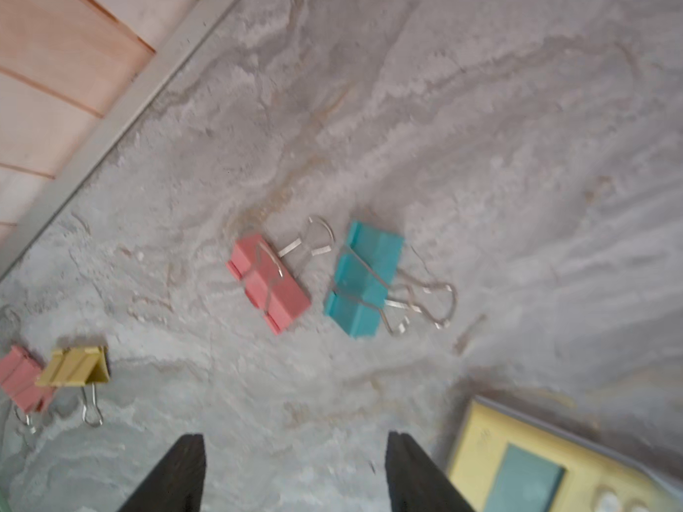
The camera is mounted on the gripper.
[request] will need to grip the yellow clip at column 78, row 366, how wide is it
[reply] 3 centimetres
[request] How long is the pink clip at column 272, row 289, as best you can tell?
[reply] 5 centimetres
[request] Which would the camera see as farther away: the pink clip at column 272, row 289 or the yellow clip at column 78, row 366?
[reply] The yellow clip
